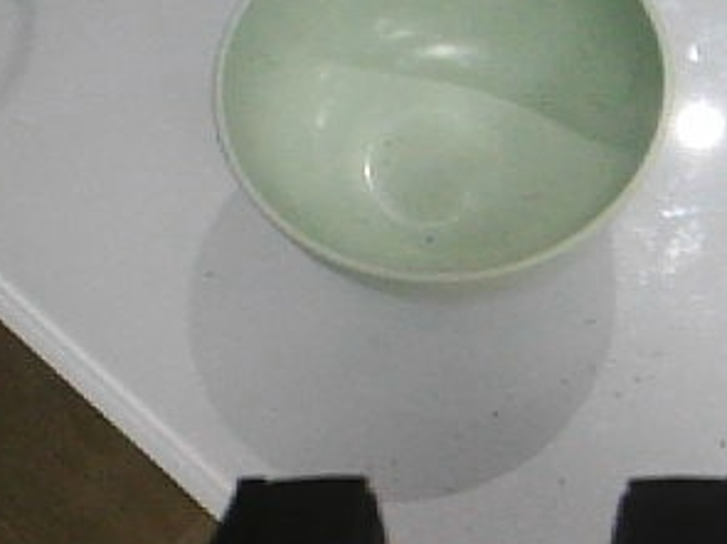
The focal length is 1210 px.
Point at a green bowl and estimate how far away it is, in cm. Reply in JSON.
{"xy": [442, 72], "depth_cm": 42.1}
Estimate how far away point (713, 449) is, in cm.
36.9
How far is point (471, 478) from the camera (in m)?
0.366
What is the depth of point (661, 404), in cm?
37.5
